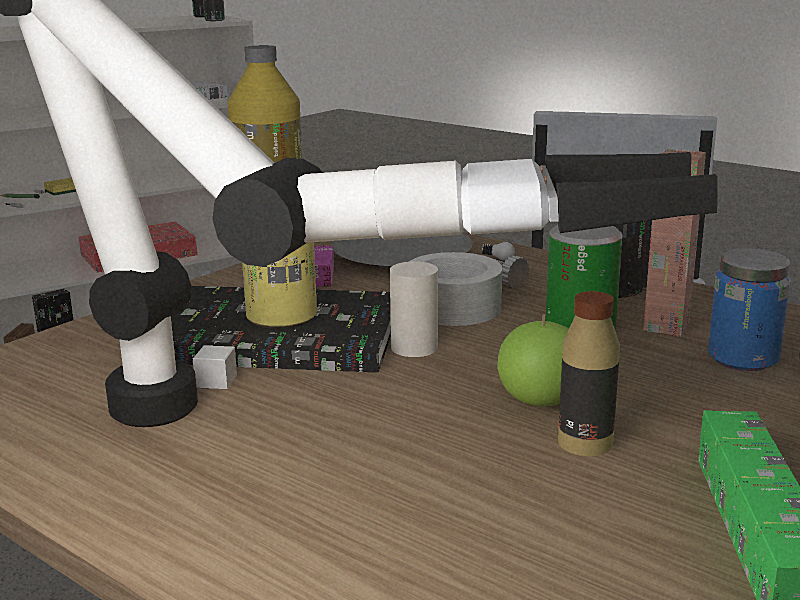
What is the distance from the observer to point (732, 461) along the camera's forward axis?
709 millimetres

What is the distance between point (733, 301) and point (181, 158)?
0.534m

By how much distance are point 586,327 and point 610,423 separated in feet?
0.284

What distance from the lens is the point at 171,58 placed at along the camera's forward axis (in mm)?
2770

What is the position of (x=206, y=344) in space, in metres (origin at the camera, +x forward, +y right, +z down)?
(0.980, -0.191, 0.044)

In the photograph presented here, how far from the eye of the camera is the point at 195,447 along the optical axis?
831mm

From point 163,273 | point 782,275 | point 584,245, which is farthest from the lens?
point 584,245

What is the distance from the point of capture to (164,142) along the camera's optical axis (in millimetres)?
702

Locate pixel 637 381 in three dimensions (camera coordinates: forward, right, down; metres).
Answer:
(0.938, 0.224, 0.077)

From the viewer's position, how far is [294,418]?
0.877 metres

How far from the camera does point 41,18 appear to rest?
2.496 feet

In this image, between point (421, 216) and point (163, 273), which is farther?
point (163, 273)

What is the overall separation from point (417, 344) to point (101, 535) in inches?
15.10

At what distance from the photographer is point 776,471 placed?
695mm

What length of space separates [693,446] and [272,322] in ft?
1.404

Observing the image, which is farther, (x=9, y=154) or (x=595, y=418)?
(x=9, y=154)

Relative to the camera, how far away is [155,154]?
2.829m
